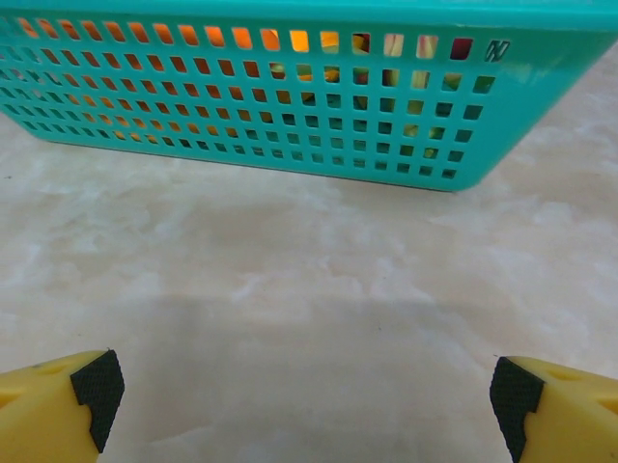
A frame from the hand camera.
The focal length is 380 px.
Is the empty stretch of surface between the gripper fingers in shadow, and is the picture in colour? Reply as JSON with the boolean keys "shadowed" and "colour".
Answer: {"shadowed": true, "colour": true}
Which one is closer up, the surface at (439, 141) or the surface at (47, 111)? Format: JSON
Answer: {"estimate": "surface at (439, 141)"}
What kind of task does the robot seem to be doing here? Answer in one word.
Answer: Picking
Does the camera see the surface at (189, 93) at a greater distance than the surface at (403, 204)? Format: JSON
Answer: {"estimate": false}
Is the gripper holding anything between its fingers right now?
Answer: No, there is nothing between the gripper's fingers.
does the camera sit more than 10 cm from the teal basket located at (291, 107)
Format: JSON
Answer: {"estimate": true}
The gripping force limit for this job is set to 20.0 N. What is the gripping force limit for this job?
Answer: 20.0 N
